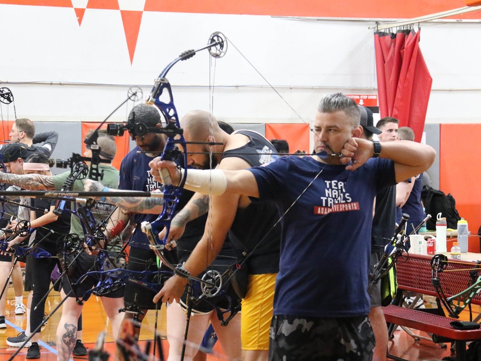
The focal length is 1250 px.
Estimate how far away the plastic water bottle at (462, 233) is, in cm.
923.4
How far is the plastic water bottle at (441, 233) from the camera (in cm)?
868.0
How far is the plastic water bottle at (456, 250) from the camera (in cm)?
808.6
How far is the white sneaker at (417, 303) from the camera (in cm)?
1089.8
